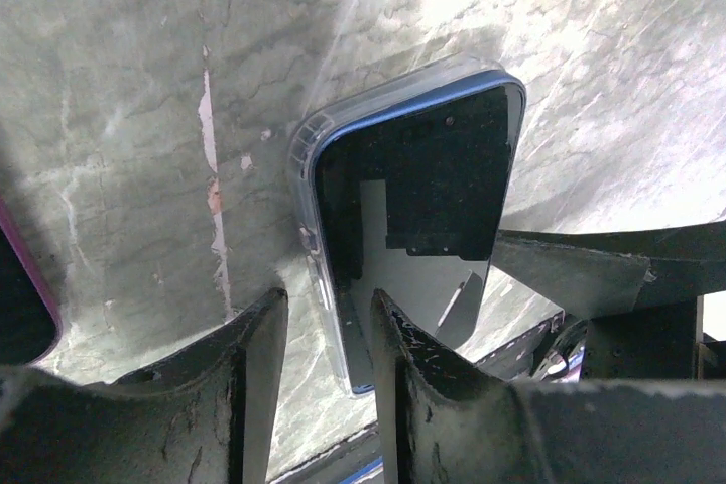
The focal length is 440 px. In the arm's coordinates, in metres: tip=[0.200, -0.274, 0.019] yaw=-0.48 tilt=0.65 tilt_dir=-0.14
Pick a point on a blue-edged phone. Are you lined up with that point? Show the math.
Blue-edged phone: pixel (403, 151)
Spot straight below the gripper: (326, 295)
Error right in the image ≈ 0.022 m
Error up in the image ≈ 0.051 m
Image right, in the arm's axes = (cos(yaw), sin(yaw)) = (cos(-0.48), sin(-0.48)) = (0.887, -0.462)
Image up, in the arm's axes = (-sin(yaw), cos(yaw)) = (0.462, 0.887)
Move = error right · image right + error up · image up = 0.022 · (0.887, -0.462) + 0.051 · (0.462, 0.887) = (0.043, 0.035) m
Target = tip + move = (0.200, -0.274) + (0.043, 0.035) = (0.243, -0.239) m
Length of the move = √(0.043² + 0.035²) = 0.055 m
Lined up (within 0.02 m)? 0.055 ≥ 0.02, so no
